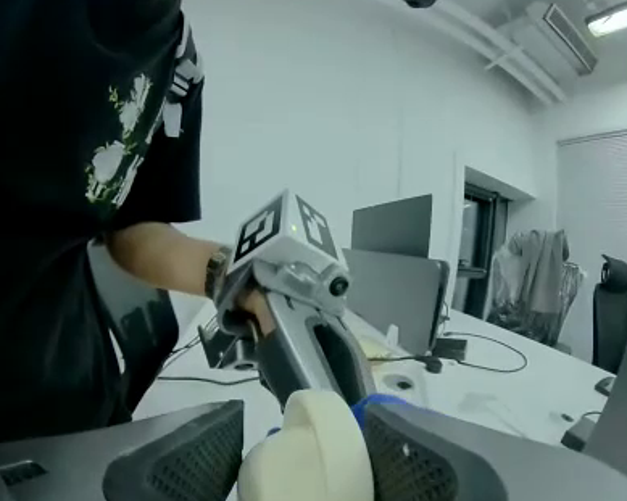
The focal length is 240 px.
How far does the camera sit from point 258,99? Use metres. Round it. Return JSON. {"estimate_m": 1.37}
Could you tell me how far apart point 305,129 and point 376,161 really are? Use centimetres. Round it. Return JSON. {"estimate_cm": 50}
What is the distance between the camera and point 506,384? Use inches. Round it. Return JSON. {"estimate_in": 17}
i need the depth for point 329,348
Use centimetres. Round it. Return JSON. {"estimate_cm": 19}
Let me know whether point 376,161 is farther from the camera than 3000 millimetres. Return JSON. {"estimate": false}
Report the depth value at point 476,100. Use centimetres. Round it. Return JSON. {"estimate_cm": 176}
